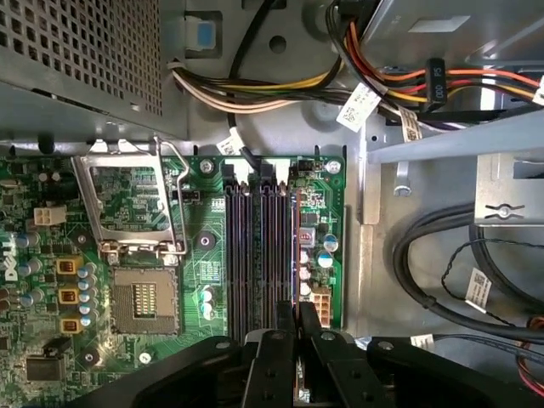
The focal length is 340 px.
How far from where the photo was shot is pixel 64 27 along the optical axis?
88mm

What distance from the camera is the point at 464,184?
0.199 metres

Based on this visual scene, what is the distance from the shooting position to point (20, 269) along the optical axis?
19.3 centimetres

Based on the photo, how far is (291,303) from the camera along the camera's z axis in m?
0.153

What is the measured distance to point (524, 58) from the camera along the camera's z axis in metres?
0.162

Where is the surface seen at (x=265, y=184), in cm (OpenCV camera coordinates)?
(-0.4, -1.2, 17.7)

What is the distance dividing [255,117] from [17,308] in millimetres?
187

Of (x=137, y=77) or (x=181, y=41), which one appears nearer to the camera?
(x=137, y=77)

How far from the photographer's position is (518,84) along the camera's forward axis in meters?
0.166

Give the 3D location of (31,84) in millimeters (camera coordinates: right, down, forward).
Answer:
(-55, -28, 76)

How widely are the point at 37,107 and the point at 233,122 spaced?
0.106m

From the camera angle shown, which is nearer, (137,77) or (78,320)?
(137,77)

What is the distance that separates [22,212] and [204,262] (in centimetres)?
11.3

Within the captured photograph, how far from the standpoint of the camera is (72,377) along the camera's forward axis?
0.209m

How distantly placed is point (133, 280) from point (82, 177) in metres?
0.066

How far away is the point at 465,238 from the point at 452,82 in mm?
95

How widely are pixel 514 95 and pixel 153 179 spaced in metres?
0.198

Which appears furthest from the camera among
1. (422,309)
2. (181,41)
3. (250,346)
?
(422,309)

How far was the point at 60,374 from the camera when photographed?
0.207 meters

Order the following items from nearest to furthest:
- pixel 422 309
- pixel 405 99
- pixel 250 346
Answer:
pixel 250 346 < pixel 405 99 < pixel 422 309

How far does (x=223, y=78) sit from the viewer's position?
7.68 inches

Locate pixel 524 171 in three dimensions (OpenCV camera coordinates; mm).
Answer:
(109, -16, 144)

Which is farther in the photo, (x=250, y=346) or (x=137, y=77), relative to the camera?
(x=137, y=77)
